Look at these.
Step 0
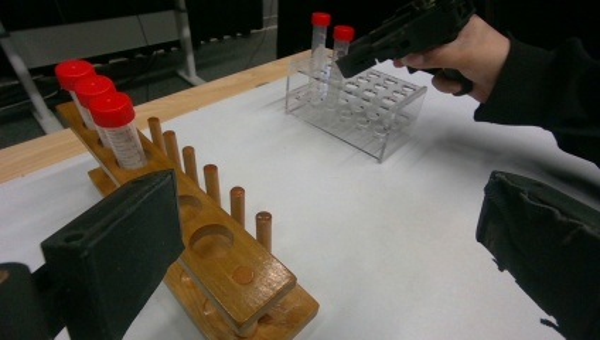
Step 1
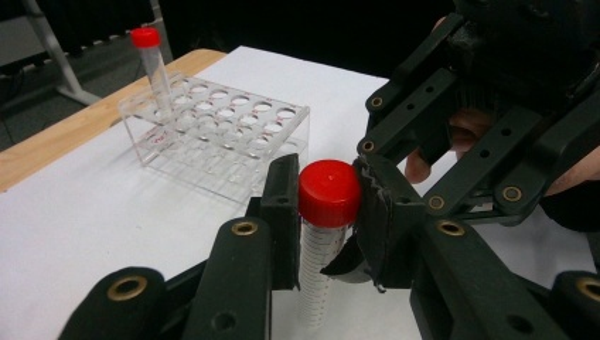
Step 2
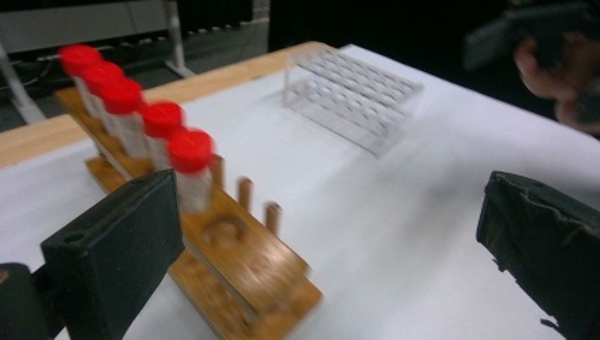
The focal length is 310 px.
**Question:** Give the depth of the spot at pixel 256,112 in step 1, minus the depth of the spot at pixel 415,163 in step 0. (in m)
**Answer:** -0.092 metres

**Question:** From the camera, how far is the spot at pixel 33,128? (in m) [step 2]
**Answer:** 0.364 metres

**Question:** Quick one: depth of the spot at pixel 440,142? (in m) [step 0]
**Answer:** 0.406 metres

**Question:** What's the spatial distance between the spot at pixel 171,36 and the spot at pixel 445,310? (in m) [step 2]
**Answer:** 1.815 metres

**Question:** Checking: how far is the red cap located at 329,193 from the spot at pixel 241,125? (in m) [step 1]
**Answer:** 0.190 metres

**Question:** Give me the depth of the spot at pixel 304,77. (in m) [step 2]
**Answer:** 0.389 metres

